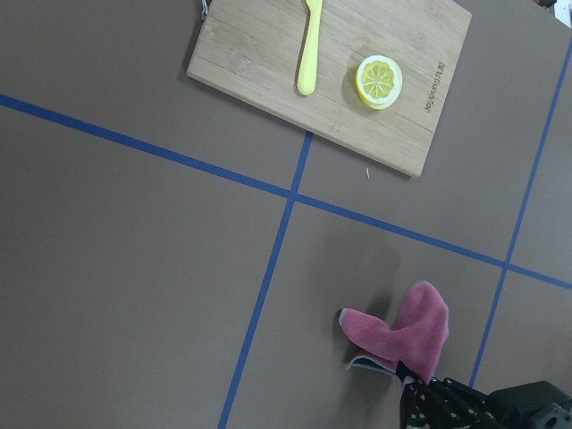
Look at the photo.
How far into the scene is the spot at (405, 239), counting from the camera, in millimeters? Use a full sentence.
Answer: The distance from the camera to the spot at (405, 239) is 589 mm.
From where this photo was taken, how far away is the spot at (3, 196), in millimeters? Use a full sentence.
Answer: Relative to the camera, the spot at (3, 196) sits at a depth of 402 mm.
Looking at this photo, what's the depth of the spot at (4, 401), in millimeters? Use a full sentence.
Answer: The depth of the spot at (4, 401) is 419 mm.
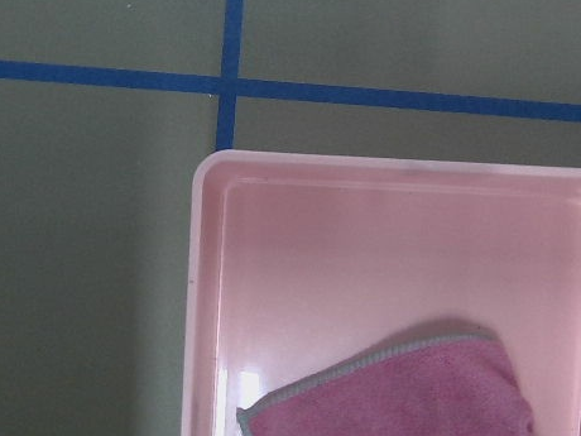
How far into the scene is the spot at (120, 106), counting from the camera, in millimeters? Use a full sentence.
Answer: The distance from the camera to the spot at (120, 106) is 332 mm.
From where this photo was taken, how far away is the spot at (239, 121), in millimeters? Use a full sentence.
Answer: Relative to the camera, the spot at (239, 121) sits at a depth of 338 mm.
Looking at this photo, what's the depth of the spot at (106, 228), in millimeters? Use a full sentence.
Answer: The depth of the spot at (106, 228) is 335 mm.
